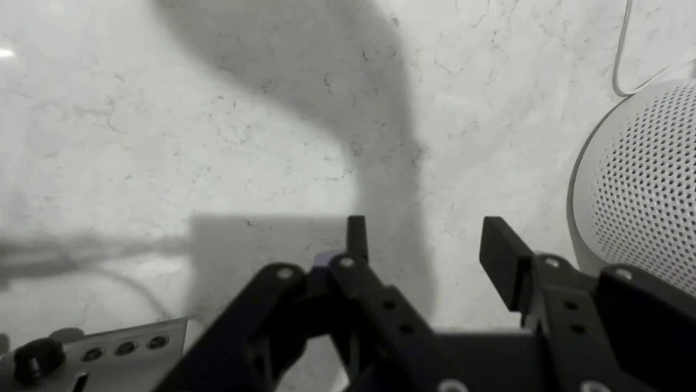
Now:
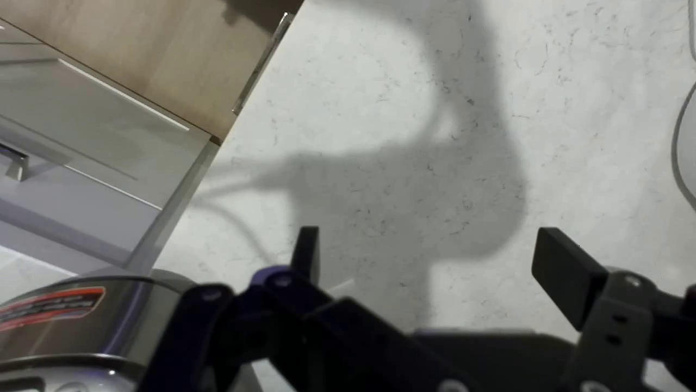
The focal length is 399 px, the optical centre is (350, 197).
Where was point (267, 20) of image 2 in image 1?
out of view
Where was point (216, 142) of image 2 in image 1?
hidden
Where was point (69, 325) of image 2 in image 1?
out of view
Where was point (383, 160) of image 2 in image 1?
[274, 46]
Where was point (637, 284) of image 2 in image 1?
on the gripper
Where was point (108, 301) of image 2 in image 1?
out of view
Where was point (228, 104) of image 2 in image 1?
hidden
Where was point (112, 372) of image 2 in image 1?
out of view
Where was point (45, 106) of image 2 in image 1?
out of view
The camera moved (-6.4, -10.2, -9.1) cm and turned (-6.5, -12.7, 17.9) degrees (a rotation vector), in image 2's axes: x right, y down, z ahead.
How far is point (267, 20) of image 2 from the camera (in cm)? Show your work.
In image 1: out of view, so can't triangulate
Depth ~ 117.9 cm
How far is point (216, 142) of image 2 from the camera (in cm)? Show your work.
In image 1: hidden, so can't triangulate
Depth ~ 120.0 cm
